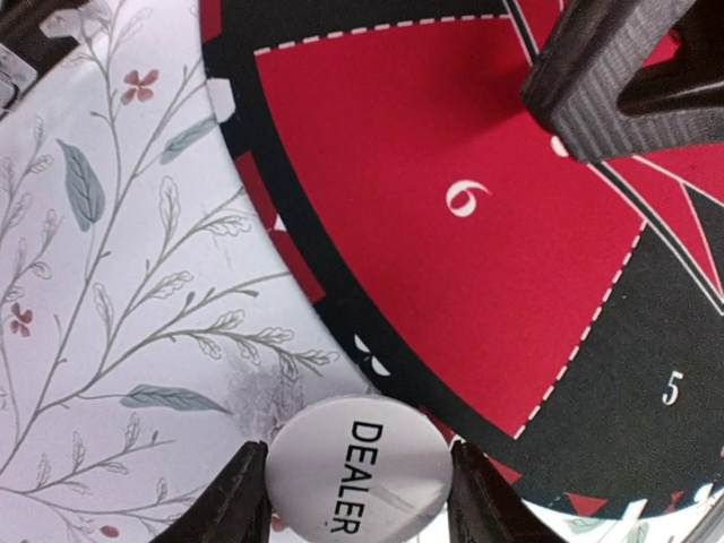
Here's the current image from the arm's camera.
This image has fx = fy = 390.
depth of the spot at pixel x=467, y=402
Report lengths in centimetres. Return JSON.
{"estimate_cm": 10.4}

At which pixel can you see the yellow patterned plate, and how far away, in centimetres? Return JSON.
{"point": null, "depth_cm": null}

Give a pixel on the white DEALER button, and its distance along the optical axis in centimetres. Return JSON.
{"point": [360, 471], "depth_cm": 8.4}

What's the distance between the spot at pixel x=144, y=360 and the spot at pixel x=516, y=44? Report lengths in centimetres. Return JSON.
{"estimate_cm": 15.5}

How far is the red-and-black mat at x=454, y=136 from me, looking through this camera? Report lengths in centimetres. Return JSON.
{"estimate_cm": 10.6}

